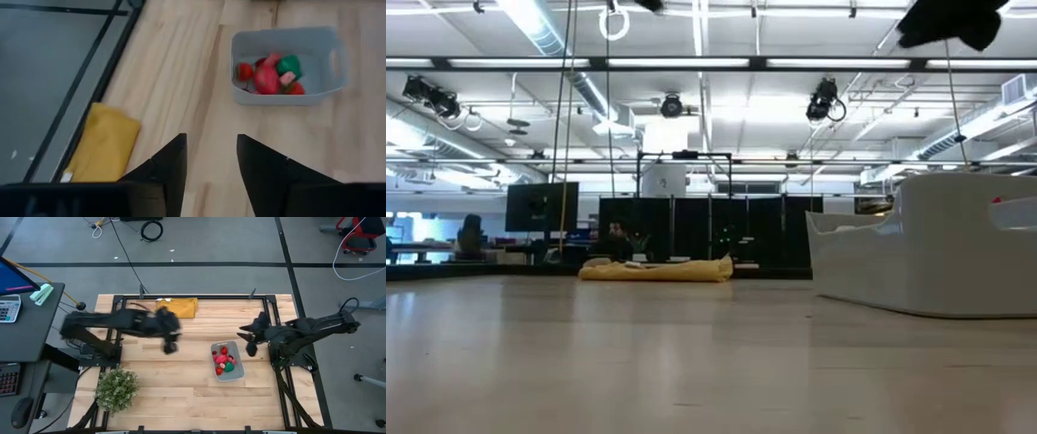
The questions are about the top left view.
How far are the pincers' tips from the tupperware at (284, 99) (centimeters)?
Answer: 31.5 centimeters
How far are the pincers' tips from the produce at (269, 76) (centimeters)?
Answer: 33.6 centimeters
